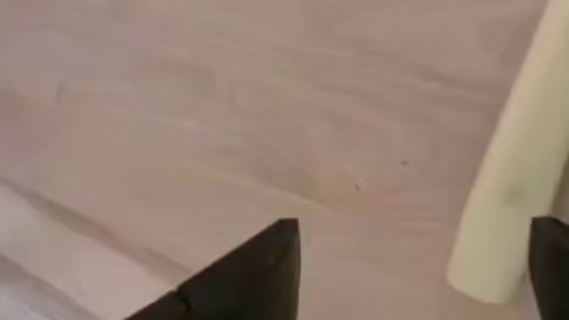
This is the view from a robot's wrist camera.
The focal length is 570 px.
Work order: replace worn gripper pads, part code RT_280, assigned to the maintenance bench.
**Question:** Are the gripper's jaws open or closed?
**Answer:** Open

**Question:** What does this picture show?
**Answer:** A pale, rod-like object lies on a light pinkish-brown surface, with dark gripper fingers at the bottom edge.

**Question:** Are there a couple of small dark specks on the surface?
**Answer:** Yes, there are.

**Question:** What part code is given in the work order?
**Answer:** RT_280

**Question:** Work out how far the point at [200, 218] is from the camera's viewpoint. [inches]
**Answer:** The depth of the point at [200, 218] is 9 inches.

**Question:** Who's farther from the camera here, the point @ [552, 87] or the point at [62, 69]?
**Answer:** Between the point @ [552, 87] and the point at [62, 69], the more distant from the lens is the point at [62, 69].

